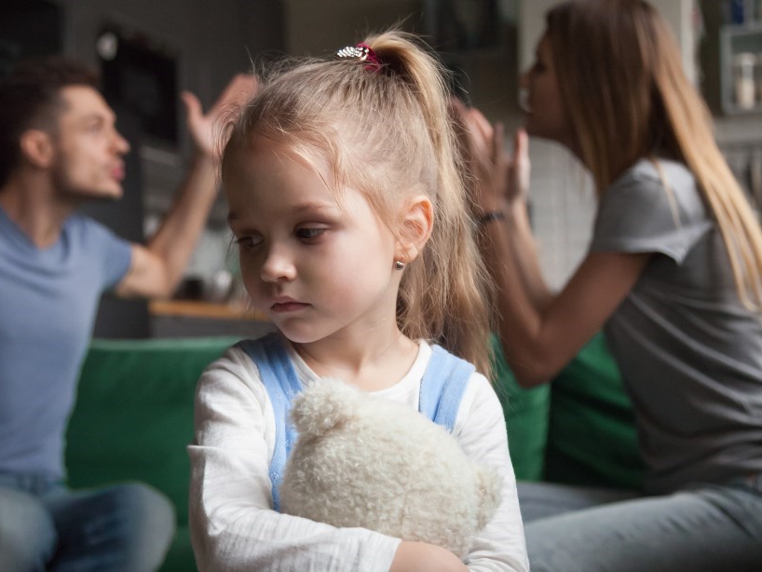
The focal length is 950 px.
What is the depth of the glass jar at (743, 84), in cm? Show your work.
Edges: (745, 52), (744, 110)
Real span ≈ 28.1 cm
Apparent span = √((745 − 744)² + (110 − 52)²) = 58 px
Distance from the camera = focal length × real span ÷ apparent span = 950 × 28.1 ÷ 58 = 460.3 cm
